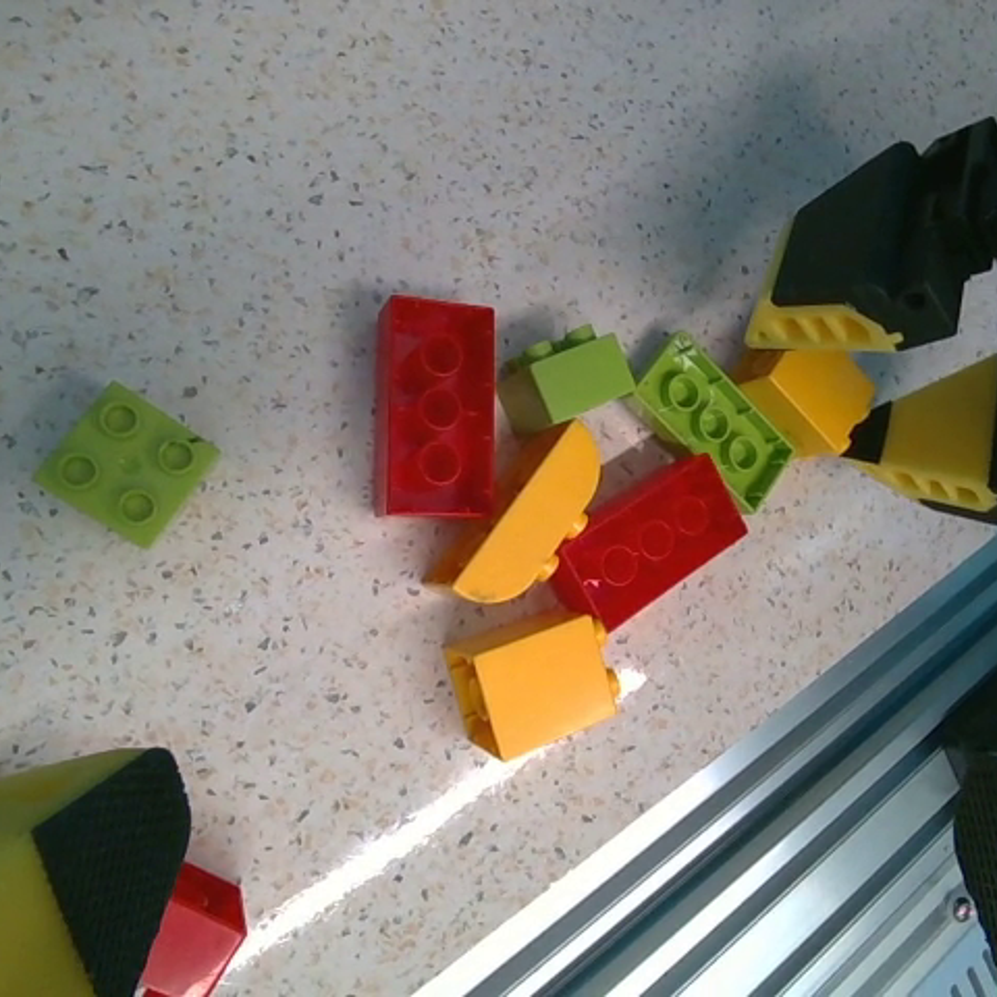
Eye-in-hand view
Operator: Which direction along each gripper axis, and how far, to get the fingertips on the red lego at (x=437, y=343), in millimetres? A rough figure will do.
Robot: 40 left; 5 up; 163 forward
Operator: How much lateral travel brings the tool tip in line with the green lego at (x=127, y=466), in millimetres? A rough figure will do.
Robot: 113 left
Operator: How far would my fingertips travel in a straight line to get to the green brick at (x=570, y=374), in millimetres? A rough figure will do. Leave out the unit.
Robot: 166
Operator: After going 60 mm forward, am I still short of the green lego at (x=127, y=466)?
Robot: Yes.
